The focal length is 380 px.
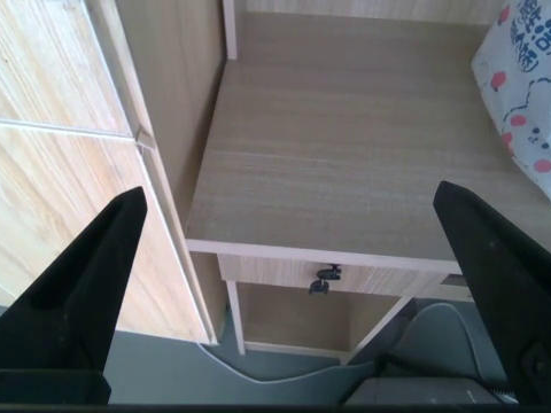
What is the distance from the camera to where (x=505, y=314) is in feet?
0.323

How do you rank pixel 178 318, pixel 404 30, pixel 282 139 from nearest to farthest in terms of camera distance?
pixel 282 139 < pixel 404 30 < pixel 178 318

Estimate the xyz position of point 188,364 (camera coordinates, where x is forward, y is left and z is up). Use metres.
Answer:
(0.977, 0.231, -0.415)

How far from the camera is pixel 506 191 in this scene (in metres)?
0.477

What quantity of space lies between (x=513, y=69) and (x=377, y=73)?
0.602 ft

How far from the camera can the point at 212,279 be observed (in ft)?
2.476

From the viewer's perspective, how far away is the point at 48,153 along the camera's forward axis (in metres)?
0.370

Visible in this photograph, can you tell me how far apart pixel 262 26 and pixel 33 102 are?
0.435 metres

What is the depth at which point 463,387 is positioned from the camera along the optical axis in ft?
3.230

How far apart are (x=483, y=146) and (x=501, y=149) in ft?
0.070

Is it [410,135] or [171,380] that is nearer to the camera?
[410,135]

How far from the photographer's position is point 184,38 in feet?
1.344

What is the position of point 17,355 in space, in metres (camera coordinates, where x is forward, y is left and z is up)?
(0.069, 0.050, -0.029)

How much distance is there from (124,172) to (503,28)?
499 mm

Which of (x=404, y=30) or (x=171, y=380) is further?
(x=171, y=380)

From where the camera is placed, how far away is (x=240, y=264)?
482 millimetres

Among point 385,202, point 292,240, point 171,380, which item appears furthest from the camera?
point 171,380

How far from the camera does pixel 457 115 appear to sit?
1.803 feet

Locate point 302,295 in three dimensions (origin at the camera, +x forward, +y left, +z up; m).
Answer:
(0.990, -0.064, -0.231)

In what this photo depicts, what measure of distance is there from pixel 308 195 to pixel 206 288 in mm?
349

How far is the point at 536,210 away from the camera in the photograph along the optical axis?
0.463 m

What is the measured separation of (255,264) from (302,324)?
1.717ft
